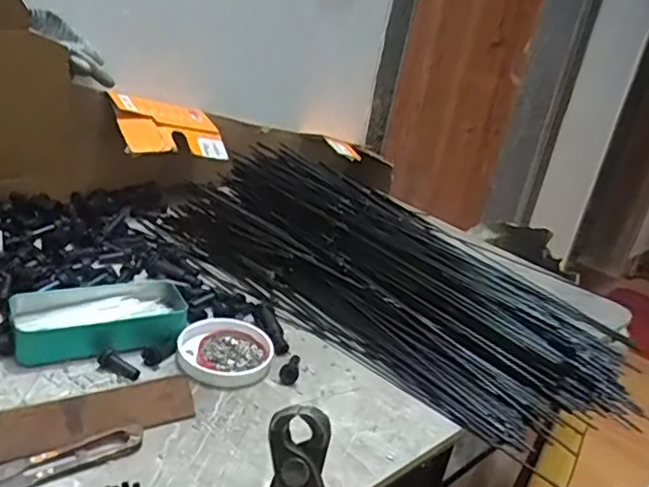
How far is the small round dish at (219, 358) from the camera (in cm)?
56.8
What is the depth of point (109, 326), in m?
0.55
